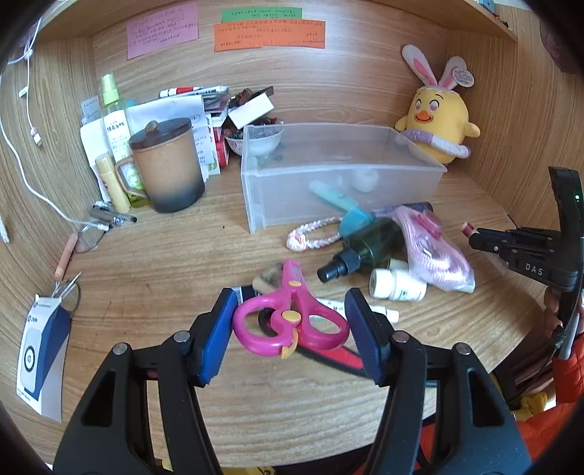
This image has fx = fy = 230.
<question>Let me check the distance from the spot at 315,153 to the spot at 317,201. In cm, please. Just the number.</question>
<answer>16</answer>
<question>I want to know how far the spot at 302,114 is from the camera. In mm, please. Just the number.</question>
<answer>417</answer>
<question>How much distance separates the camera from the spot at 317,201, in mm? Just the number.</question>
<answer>244</answer>
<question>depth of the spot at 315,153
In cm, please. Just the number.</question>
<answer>36</answer>
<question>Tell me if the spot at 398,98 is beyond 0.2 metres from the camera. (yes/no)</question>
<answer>yes</answer>
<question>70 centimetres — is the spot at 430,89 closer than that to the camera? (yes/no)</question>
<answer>yes</answer>
